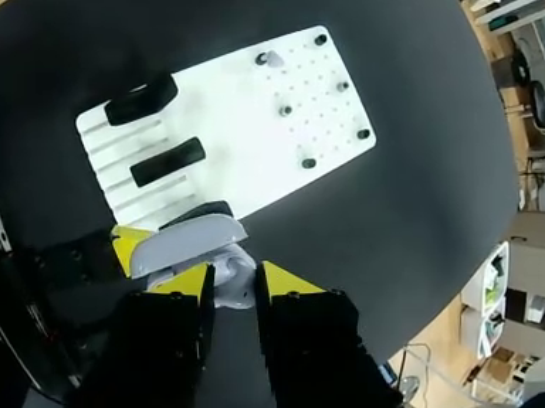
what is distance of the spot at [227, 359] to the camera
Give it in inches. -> 12.4 inches.
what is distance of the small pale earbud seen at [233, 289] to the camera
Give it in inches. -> 4.5 inches.
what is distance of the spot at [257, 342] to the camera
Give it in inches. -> 12.8 inches.
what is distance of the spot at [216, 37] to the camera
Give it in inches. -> 10.8 inches.
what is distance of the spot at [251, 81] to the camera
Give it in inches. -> 11.2 inches.
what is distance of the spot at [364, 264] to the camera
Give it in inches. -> 14.2 inches.
